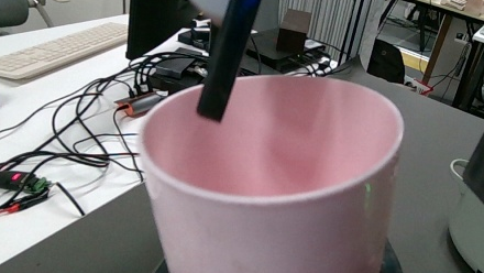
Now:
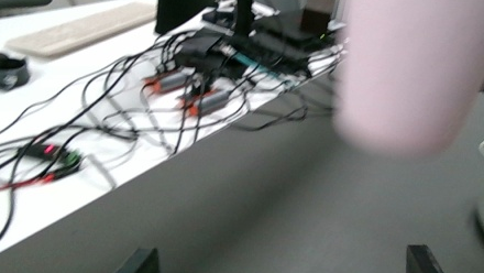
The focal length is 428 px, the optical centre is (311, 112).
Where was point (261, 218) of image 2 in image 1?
hidden
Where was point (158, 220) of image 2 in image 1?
[128, 248]
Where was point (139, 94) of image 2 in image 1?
[111, 117]
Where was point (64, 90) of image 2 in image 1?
[33, 115]
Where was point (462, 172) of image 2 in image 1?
[436, 190]
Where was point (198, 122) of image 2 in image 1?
hidden
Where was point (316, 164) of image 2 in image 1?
hidden
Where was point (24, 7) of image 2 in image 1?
out of view
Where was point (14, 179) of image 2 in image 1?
out of view
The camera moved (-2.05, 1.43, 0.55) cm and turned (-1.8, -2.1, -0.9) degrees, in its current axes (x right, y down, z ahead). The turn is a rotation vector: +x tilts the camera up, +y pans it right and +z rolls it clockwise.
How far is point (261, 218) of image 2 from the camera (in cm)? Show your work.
Match in image 1: hidden, so can't triangulate
Depth ≈ 64.5 cm
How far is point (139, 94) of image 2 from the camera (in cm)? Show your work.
Match in image 1: (111, 117)
Lens distortion: small
Without the rotation = (111, 117) rotated by (1.8, 2.1, 0.9) degrees = (130, 101)
Parallax in x = 130 − 139 = -9 px, too small to triangulate
Depth ≈ 88.1 cm
